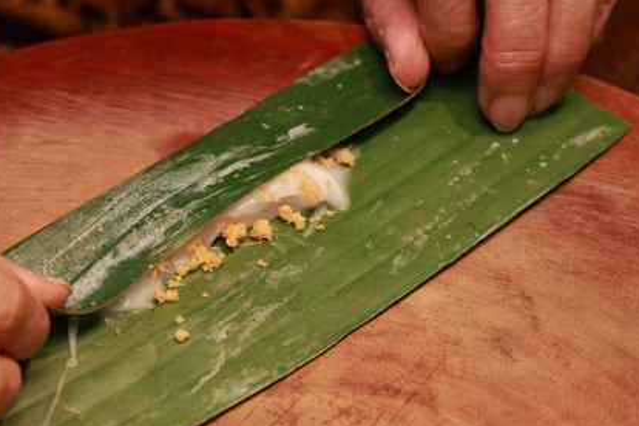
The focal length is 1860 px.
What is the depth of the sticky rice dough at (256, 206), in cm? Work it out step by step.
Opposite edges: (109, 304), (348, 184)
Physical size: about 8.3 cm
Size in the image = sqrt((348 - 109)^2 + (304 - 184)^2) = 267 px
Distance from the camera = focal length * physical size / size in the image = 1860 * 8.3 / 267 = 57.8 cm
